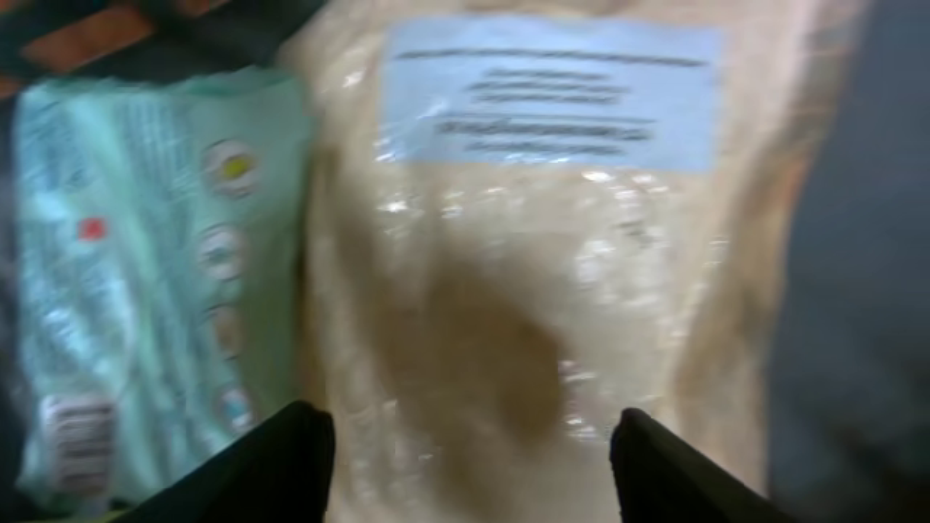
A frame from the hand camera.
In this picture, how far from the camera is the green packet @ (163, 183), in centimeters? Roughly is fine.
11 cm
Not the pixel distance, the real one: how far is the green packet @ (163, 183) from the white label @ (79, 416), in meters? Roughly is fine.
0.07 m
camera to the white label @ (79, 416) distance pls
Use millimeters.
122 mm
